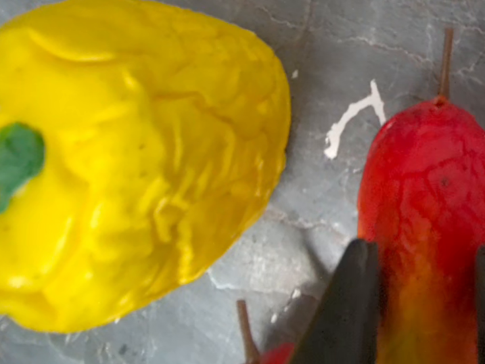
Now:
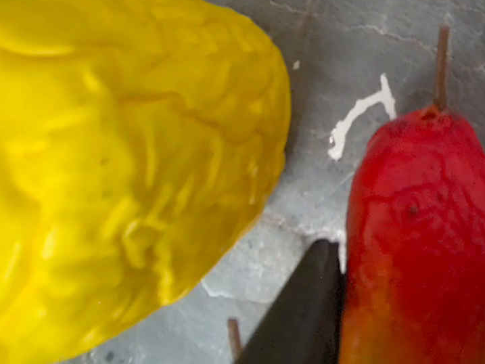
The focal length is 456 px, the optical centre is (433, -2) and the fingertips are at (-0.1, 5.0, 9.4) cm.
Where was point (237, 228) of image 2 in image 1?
[245, 217]
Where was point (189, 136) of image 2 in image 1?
[208, 129]
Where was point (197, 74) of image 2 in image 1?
[214, 77]
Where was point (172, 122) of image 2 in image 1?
[194, 117]
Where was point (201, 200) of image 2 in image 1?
[217, 186]
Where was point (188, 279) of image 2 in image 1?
[204, 257]
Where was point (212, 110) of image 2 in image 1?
[226, 108]
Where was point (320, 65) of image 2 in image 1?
[316, 74]
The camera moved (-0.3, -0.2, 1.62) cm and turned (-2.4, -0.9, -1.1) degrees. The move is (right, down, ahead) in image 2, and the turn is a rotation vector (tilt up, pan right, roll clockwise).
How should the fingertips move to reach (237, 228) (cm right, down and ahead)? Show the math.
Match in image 1: (245, 217)
Lens distortion: small
Corrected for the turn = (245, 217) rotated by (2.4, 0.9, 1.1) degrees = (253, 189)
Parallax in y = 189 - 228 = -39 px
Pixels from centre = 189 - (-2) = 191 px
Depth = (focal length * move down - pixels from centre * move ahead) / parallax = (456 * (-0.2) - 191 * 1.62) / (-39) = (-91.2 - 309.42) / (-39) = -400.62 / (-39) = 10.3 cm
Right of the camera ~ -4.4 cm
Down from the camera ~ 4.9 cm
From the fingertips = (right, down, depth) - fingertips = (-4.4, 4.9, 10.3) - (-0.1, 5.0, 9.4) = (-4.3, -0.1, 0.9) cm
Would the fingertips close on that exact spot? maybe
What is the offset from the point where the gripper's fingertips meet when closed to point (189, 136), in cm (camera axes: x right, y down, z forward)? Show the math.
Match in image 1: (208, 129)
Lens distortion: small
Corrected for the turn = (208, 129) rotated by (2.4, 0.9, 1.1) degrees = (217, 103)
Parallax in y = 103 - 136 = -33 px
Pixels from centre = 103 - (-2) = 105 px
Depth = (focal length * move down - pixels from centre * move ahead) / parallax = (456 * (-0.2) - 105 * 1.62) / (-33) = (-91.2 - 170.1) / (-33) = -261.3 / (-33) = 7.9 cm
Right of the camera ~ -4.2 cm
Down from the camera ~ 2.2 cm
From the fingertips = (right, down, depth) - fingertips = (-4.2, 2.2, 7.9) - (-0.1, 5.0, 9.4) = (-4.1, -2.8, -1.5) cm
Would the fingertips close on that exact spot? no
